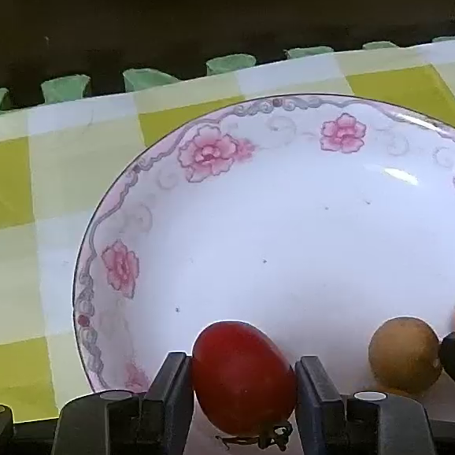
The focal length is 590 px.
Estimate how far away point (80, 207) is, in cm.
25.2
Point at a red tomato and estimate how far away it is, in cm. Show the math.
Position in the image: (244, 376)
Opposite edges: (244, 322), (244, 444)
Size in pixels = 444 - 322 = 122 px
Real size: about 3.2 cm
Depth = focal length * real size / size in pixels = 590 * 3.2 / 122 = 15.5 cm
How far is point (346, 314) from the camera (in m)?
0.216
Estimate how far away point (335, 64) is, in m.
0.317
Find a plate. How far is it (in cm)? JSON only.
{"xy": [291, 168], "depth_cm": 25.2}
